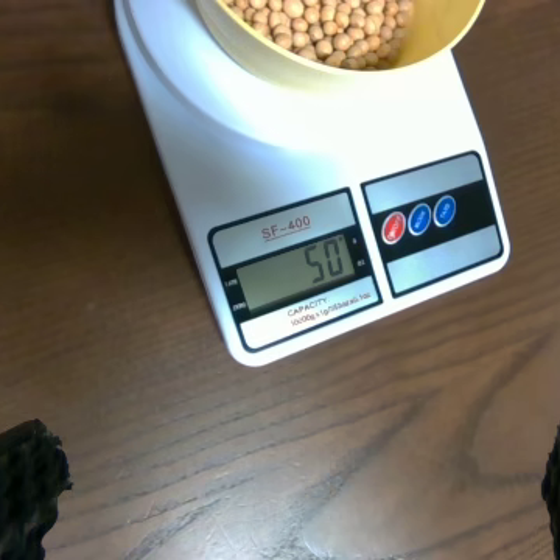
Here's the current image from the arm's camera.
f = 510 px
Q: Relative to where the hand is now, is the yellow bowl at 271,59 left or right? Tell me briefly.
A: My answer: left.
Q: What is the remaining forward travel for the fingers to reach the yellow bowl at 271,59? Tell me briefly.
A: About 4.5 inches, forward only.
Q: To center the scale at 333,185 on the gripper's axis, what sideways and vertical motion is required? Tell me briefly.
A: You'd go 0.4 inches right and 0.4 inches up.
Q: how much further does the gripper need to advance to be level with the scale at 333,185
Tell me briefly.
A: Approximately 5.9 inches.
